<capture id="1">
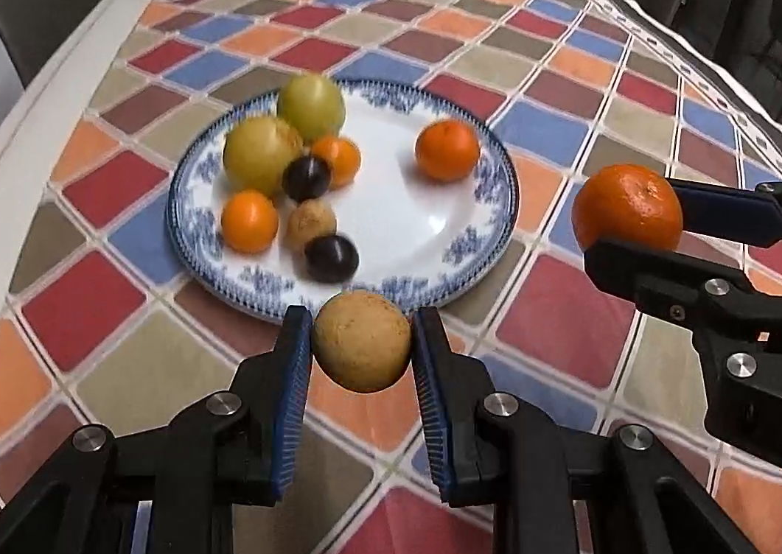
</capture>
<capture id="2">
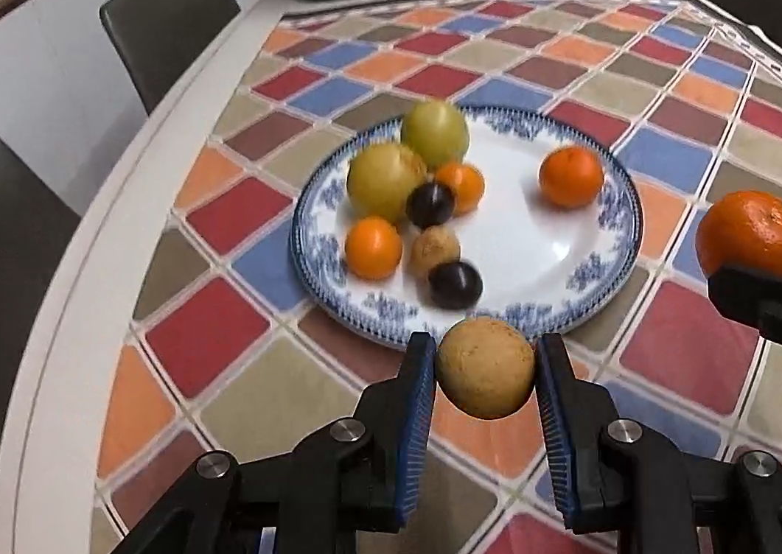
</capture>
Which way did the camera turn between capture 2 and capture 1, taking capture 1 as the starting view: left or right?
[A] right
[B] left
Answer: B
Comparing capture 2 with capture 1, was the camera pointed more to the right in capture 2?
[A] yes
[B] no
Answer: B
